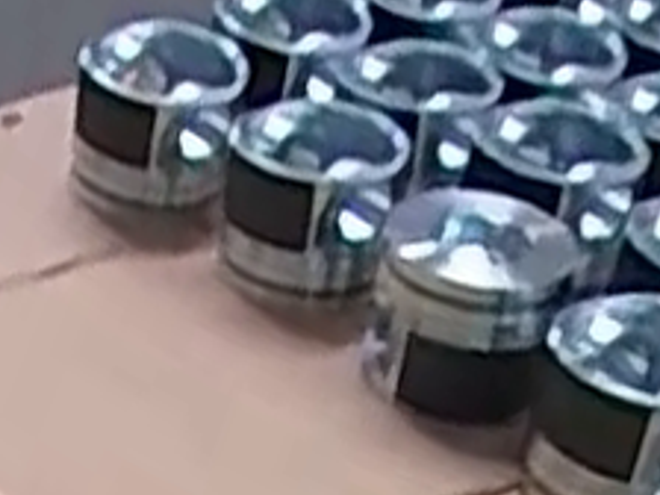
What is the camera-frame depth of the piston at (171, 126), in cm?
121.6
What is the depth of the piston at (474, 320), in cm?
111.3
